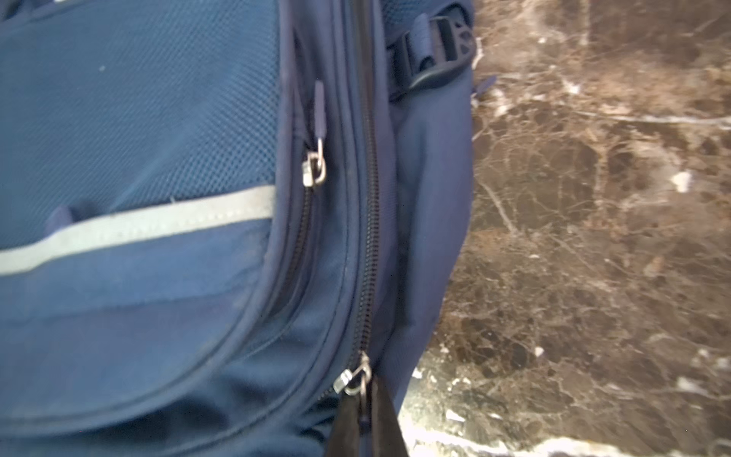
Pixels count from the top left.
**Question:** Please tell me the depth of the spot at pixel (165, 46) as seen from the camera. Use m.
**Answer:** 0.102 meters

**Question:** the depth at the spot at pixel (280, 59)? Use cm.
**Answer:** 8.1 centimeters

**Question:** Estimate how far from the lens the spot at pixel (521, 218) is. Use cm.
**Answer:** 16.1 centimeters

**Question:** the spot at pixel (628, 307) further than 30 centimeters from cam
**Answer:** No

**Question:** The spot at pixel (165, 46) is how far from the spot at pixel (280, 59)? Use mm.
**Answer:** 59 millimeters

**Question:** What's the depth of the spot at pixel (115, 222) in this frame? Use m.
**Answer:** 0.078 meters

